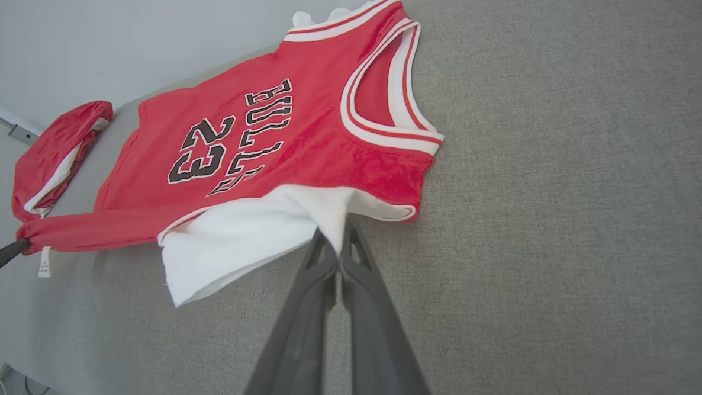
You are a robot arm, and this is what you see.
Range to point [591, 387] in centimetres? Roughly is fine.
Answer: 14 centimeters
Based on this photo, what's the distance between point [121, 263] and point [109, 71] in centimetres? Roughly is fine.
Answer: 65 centimeters
Work out how far point [109, 71] is from the camera's viewpoint. Report lengths in centimetres. Roughly is fine.
Answer: 69 centimeters
Tell me which of point [121, 263] and point [292, 3] is more distant from the lens.
Answer: point [292, 3]
Based on this photo, what's the distance between point [575, 83] and point [258, 16] in centimetres? Roughly is fine.
Answer: 54 centimeters
Which of point [258, 16] and point [575, 83] is at the front, depth-wise?
Answer: point [575, 83]
quick q: point [135, 160] under 80 centimeters from the cam?
Answer: yep
